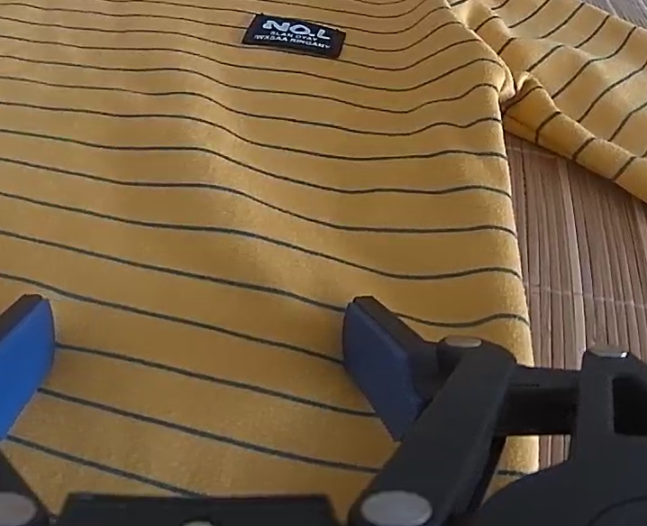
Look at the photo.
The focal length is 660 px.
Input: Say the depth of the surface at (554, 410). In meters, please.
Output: 0.094
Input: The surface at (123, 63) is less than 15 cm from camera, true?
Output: No.
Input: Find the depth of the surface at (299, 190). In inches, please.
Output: 7.8
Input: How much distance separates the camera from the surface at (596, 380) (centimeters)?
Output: 8.8
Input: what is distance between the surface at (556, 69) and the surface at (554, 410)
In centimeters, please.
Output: 20.2
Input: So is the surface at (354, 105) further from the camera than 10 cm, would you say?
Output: Yes.
